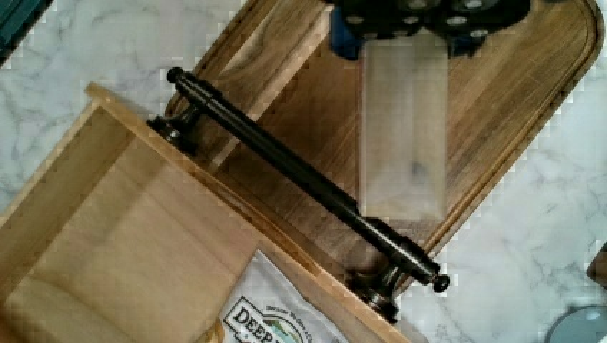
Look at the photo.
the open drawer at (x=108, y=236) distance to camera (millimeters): 459
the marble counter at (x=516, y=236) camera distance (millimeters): 440
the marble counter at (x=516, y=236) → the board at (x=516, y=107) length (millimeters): 128
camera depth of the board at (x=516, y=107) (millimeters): 437
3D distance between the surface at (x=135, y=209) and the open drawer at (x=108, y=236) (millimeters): 40
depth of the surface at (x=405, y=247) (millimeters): 365
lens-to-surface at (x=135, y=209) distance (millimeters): 457
